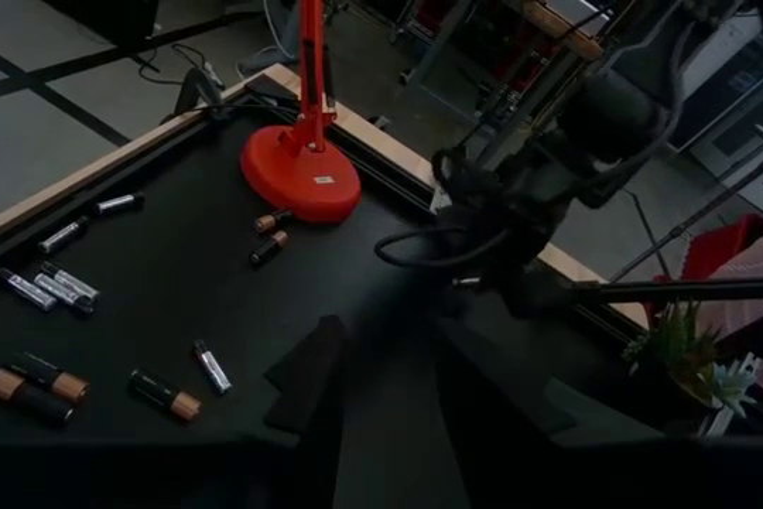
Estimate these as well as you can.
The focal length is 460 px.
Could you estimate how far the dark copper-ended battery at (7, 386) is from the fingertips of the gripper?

approx. 262 mm

